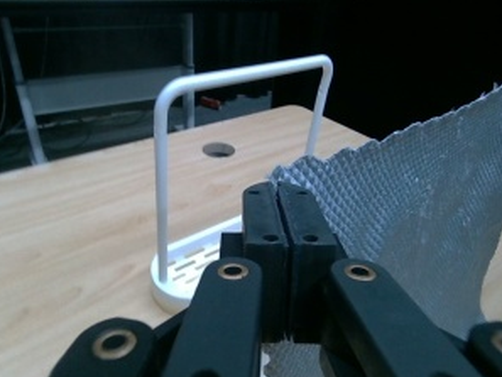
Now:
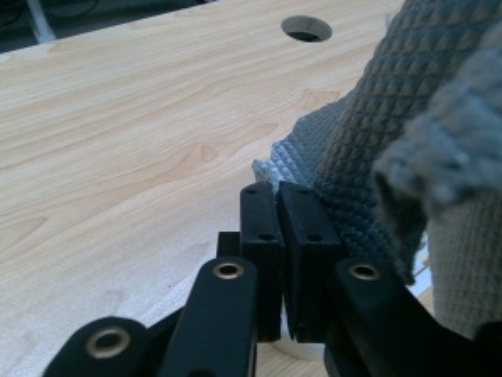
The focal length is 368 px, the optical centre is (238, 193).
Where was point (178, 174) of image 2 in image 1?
[122, 231]
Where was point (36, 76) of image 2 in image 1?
[40, 181]
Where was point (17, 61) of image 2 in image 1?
[29, 173]
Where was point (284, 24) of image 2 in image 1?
[204, 148]
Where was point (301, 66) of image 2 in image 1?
[210, 171]
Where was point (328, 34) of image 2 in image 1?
[232, 152]
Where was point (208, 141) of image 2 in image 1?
[144, 213]
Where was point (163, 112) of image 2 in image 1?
[118, 199]
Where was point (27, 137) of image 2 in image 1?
[32, 214]
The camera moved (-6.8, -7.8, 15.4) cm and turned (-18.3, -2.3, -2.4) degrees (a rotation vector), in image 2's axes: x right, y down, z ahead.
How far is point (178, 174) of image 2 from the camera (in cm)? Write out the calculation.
In image 1: (122, 231)
Lens distortion: small
Without the rotation = (122, 231) rotated by (18.3, 2.3, 2.4) degrees = (137, 108)
Shift in y = 108 - 174 = -66 px
Pixels from centre = 108 - 193 = -85 px
Depth = (focal length * move down - pixels from centre * move ahead) / shift = (368 * (-7.8) - (-85) * 15.4) / (-66) = (-2870.4 - (-1309)) / (-66) = -1561.4 / (-66) = 23.7 cm
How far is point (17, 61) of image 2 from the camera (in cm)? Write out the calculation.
In image 1: (29, 173)
Lens distortion: small
Without the rotation = (29, 173) rotated by (18.3, 2.3, 2.4) degrees = (37, 41)
Shift in x = 37 - 17 = 20 px
Pixels from centre = 37 - 238 = -201 px
Depth = (focal length * move right - pixels from centre * move ahead) / shift = (368 * (-6.8) - (-201) * 15.4) / 20 = (-2502.4 - (-3095.4)) / 20 = 593 / 20 = 29.6 cm
